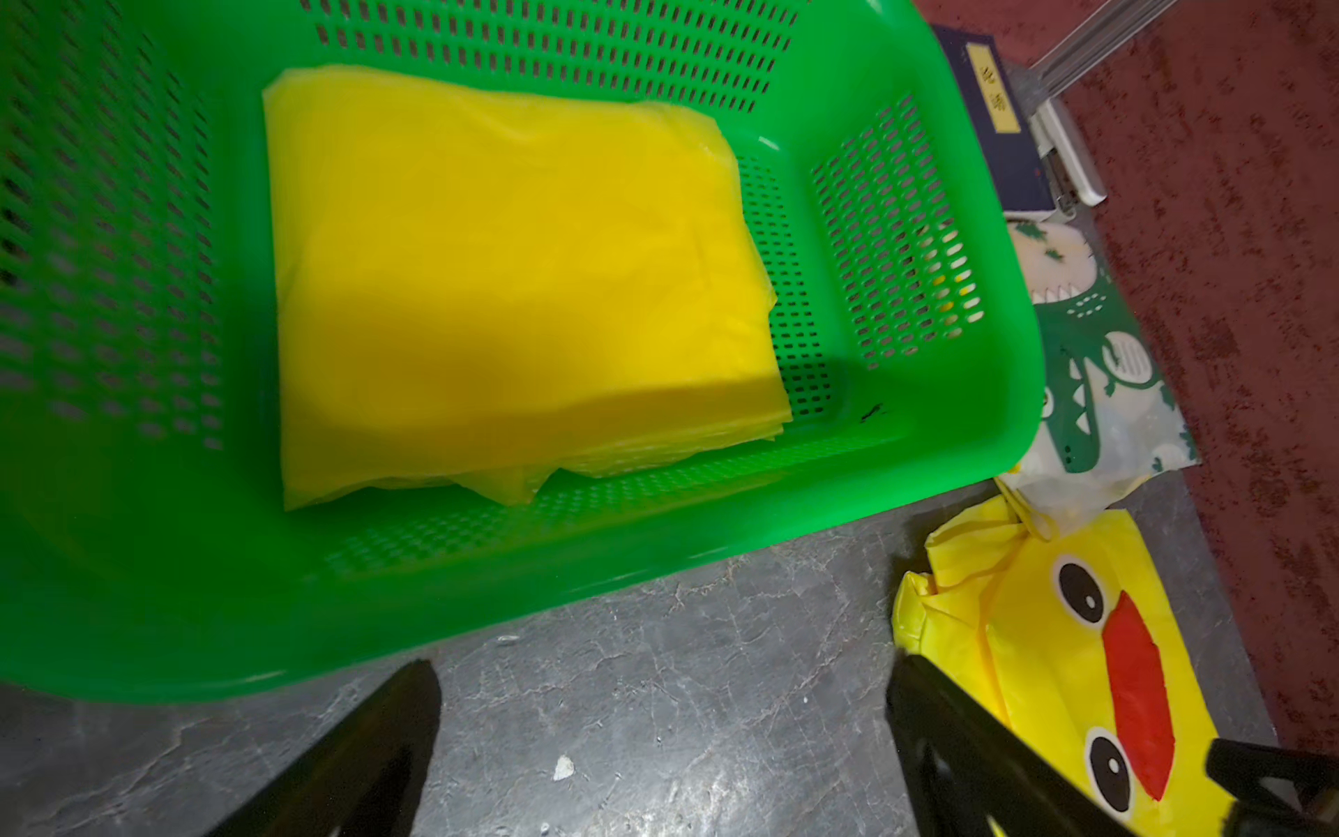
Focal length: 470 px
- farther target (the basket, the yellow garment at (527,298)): The yellow garment.
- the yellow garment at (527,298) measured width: 0.230 m.
